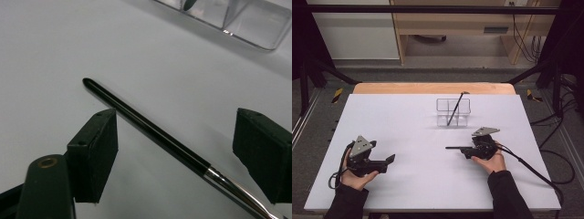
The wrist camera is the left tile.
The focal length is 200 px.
### Depth check: is point 185,28 in front of point 49,116 from the camera's point of view? (yes/no)
No.

### Please tell me the depth of the slender black brush at 148,128 as seen from the camera.
Approx. 12.1 centimeters.

### Measure the straight-line distance from point 172,173 to the slender black brush at 148,128.
Approx. 3.0 centimeters.

### I'd like the distance from the camera to point 172,173.
Approx. 10.9 centimeters.

### Which of point 9,11 or point 266,21 is the shorter distance from the camera?
Point 266,21.

### In this picture, how far from the camera is point 28,96?
Approx. 14.6 centimeters.

### how far apart point 266,21 and point 28,96
Approx. 19.3 centimeters.

